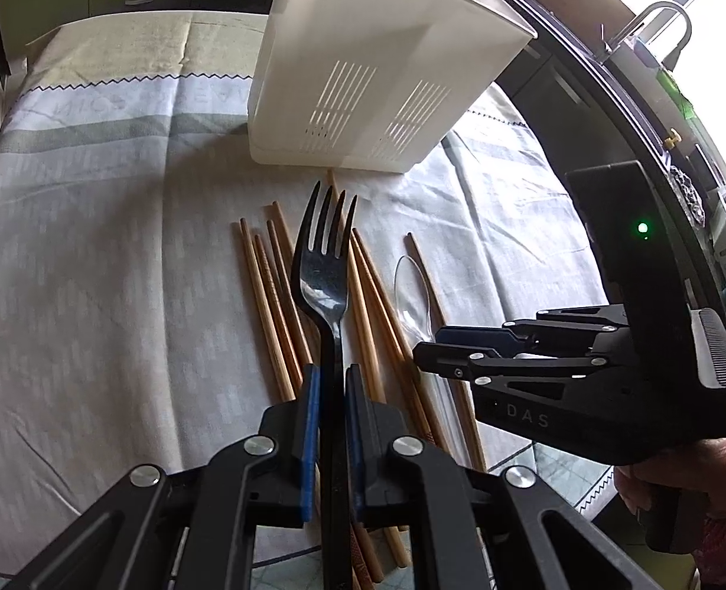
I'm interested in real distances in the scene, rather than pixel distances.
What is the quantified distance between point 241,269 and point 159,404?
0.294ft

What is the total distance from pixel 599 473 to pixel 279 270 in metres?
0.350

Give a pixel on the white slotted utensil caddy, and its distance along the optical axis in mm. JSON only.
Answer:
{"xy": [374, 72], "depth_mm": 173}

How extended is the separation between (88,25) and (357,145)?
0.326 metres

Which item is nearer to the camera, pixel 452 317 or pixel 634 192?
pixel 634 192

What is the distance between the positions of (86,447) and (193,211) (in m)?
0.151

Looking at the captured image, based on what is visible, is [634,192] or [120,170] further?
[120,170]

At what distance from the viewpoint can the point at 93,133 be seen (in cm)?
18.5

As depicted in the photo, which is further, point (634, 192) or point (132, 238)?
point (132, 238)

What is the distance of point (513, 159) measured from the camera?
382mm

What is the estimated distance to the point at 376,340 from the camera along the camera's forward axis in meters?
0.222

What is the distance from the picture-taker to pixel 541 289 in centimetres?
31.3

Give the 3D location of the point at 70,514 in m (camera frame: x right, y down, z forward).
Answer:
(-0.143, 0.114, 0.112)

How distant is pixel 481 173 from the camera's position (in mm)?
335

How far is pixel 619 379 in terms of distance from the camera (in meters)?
0.108

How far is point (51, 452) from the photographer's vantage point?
4.71 inches

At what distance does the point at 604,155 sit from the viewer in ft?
2.284

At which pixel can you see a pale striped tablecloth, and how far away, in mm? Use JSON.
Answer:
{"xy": [84, 267], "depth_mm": 160}

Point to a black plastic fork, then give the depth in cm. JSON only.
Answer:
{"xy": [324, 277], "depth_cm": 13.7}

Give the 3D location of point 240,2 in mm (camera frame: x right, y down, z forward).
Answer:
(-556, -1422, 1265)
